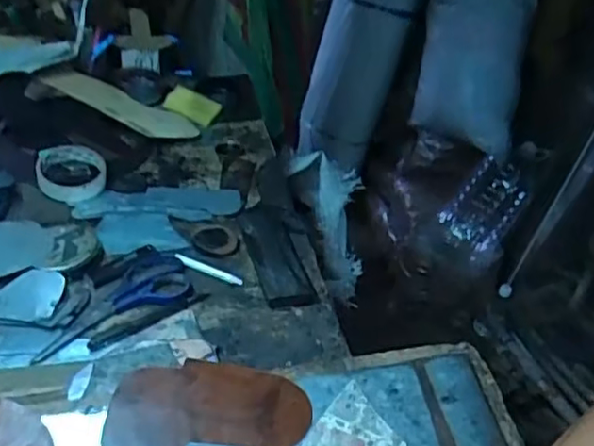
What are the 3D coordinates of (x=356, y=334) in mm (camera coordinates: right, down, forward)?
(170, 316, 1733)

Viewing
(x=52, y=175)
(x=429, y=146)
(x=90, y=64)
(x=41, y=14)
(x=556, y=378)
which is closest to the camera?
(x=52, y=175)

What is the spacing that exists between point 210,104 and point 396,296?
966 millimetres

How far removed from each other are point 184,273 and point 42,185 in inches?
9.98

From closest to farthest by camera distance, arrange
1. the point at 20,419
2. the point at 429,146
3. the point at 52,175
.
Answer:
the point at 20,419
the point at 52,175
the point at 429,146

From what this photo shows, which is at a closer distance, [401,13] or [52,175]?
[52,175]

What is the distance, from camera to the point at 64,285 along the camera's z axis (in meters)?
0.65

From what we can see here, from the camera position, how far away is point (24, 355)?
589 mm

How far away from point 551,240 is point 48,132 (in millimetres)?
1392

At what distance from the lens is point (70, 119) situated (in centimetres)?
87.8

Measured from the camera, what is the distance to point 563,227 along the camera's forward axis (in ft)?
5.62

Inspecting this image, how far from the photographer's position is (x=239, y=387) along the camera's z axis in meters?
0.53

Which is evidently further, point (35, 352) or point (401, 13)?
point (401, 13)

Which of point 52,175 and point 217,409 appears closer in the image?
point 217,409

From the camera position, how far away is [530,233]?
5.978 feet

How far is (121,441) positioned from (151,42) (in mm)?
731

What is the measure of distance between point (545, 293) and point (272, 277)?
133.6 cm

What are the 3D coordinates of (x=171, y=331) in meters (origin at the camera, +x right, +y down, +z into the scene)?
(-0.125, 0.108, 0.616)

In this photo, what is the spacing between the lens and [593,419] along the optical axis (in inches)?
14.07

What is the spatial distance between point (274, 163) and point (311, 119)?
1.30m

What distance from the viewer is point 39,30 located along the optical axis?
46.19 inches

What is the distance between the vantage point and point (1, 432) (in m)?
0.49

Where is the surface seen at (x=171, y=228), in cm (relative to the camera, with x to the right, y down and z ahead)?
(-15.3, 0.7, 75.1)
